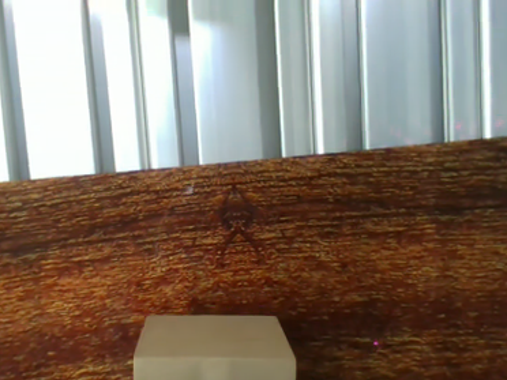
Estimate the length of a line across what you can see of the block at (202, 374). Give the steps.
Actual span ≈ 5.1 cm
Opposite edges: (134, 374), (296, 374)
Span in pixels = 296 − 134 = 162 px
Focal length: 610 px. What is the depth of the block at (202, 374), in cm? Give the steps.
Distance = focal length × actual span / span in pixels = 610 × 5.1 / 162 = 19.2 cm
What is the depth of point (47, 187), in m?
0.290
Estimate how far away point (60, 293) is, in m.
0.295
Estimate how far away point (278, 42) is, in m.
0.289
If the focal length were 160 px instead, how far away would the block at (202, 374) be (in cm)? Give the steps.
Distance = focal length × actual span / span in pixels = 160 × 5.1 / 162 = 5.0 cm
